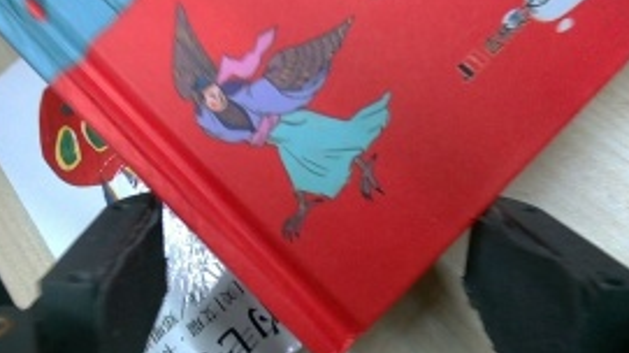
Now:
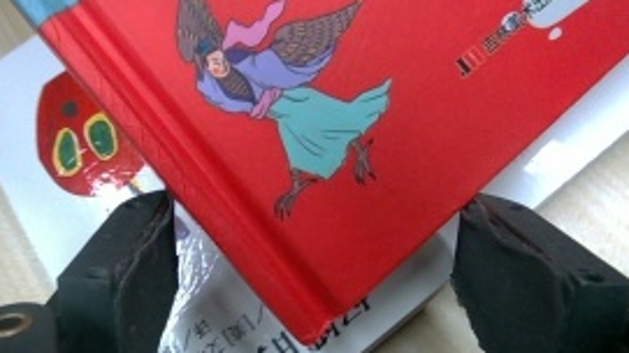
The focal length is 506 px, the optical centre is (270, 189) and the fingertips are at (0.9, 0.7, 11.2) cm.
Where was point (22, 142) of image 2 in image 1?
[28, 142]
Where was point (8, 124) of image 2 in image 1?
[15, 126]
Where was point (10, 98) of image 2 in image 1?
[17, 104]
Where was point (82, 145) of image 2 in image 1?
[80, 140]
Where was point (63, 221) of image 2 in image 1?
[67, 212]
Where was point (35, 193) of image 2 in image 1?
[42, 188]
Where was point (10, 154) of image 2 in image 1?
[18, 153]
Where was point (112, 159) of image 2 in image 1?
[107, 150]
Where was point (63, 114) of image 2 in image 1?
[62, 114]
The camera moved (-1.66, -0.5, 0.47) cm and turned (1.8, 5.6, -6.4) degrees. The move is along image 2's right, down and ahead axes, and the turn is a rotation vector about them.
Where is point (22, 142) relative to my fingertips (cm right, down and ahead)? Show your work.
Same point in image 1: (28, 142)
Lens distortion: small
Corrected for the turn = (28, 142) rotated by (-1.8, -5.6, 6.4) degrees = (-29, 125)
Parallax in x = -29 − 22 = -51 px
Pixels from centre = -29 − 270 = -299 px
Depth = (focal length × move right − pixels from centre × move ahead) ÷ parallax = (506 × (-1.66) − (-299) × 0.47) ÷ (-51) = (-839.96 − (-140.53)) ÷ (-51) = -699.43 ÷ (-51) = 13.7 cm
Right of the camera = (x − centre x) × depth ÷ focal length = (22 − 270) × 13.7 ÷ 506 = -6.7 cm
Down from the camera = (y − centre y) × depth ÷ focal length = (142 − 189) × 13.7 ÷ 506 = -1.3 cm
From the fingertips = (right, down, depth) − fingertips = (-6.7, -1.3, 13.7) − (0.9, 0.7, 11.2) = (-7.6, -2.0, 2.5) cm
If I closed now, would that point be between the fingertips? no
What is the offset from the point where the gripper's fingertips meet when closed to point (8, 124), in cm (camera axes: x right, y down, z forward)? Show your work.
Same point in image 1: (15, 126)
Lens distortion: small
Corrected for the turn = (15, 126) rotated by (-1.8, -5.6, 6.4) degrees = (-41, 107)
Parallax in x = -41 − 8 = -49 px
Pixels from centre = -41 − 270 = -311 px
Depth = (focal length × move right − pixels from centre × move ahead) ÷ parallax = (506 × (-1.66) − (-311) × 0.47) ÷ (-49) = (-839.96 − (-146.17)) ÷ (-49) = -693.79 ÷ (-49) = 14.2 cm
Right of the camera = (x − centre x) × depth ÷ focal length = (8 − 270) × 14.2 ÷ 506 = -7.4 cm
Down from the camera = (y − centre y) × depth ÷ focal length = (124 − 189) × 14.2 ÷ 506 = -1.8 cm
From the fingertips = (right, down, depth) − fingertips = (-7.4, -1.8, 14.2) − (0.9, 0.7, 11.2) = (-8.3, -2.5, 3.0) cm
If I closed now, would that point be between the fingertips? no
